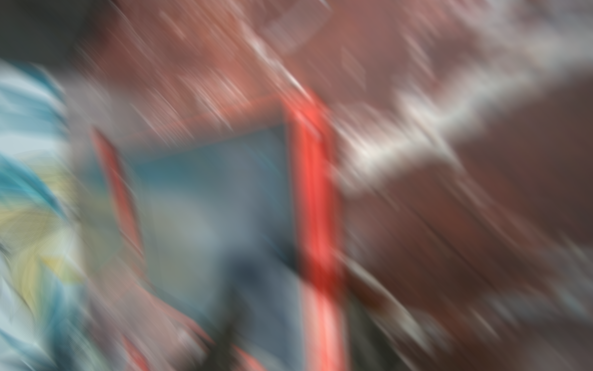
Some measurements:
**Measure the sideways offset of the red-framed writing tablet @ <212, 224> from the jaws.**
It comes to 5.5 cm to the left.

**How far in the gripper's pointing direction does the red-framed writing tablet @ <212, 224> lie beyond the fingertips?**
5.2 cm forward.

